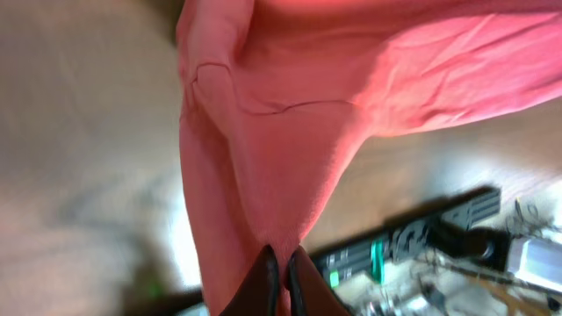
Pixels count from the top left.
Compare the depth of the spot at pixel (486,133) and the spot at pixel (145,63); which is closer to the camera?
spot at pixel (145,63)
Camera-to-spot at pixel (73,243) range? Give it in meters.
0.348
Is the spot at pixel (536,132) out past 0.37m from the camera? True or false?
true
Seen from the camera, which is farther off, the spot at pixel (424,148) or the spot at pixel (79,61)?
spot at pixel (424,148)
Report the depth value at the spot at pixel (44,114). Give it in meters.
0.313
